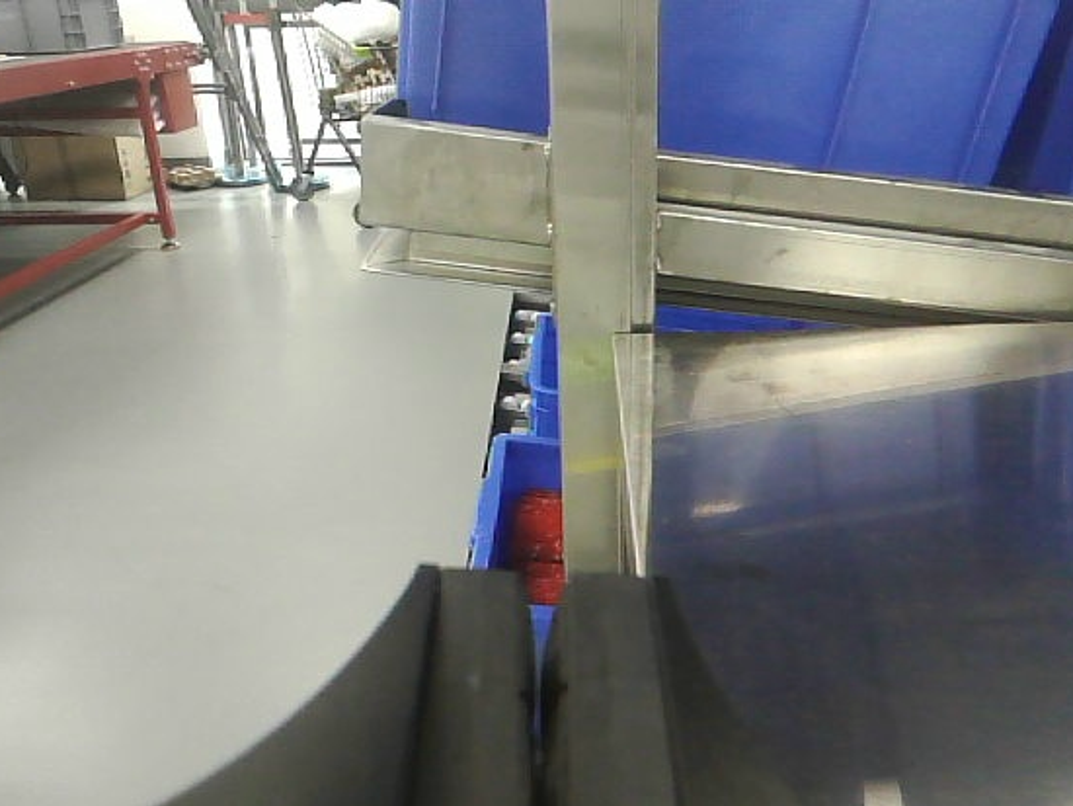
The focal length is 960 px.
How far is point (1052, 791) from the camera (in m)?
0.270
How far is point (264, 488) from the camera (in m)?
1.844
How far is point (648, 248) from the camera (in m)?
0.597
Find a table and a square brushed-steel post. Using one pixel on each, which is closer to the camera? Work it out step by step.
Table: pixel (886, 588), depth ≈ 35.7 cm
Square brushed-steel post: pixel (599, 237), depth ≈ 59.1 cm
Compare the depths: 35.7 < 59.1
Answer: table
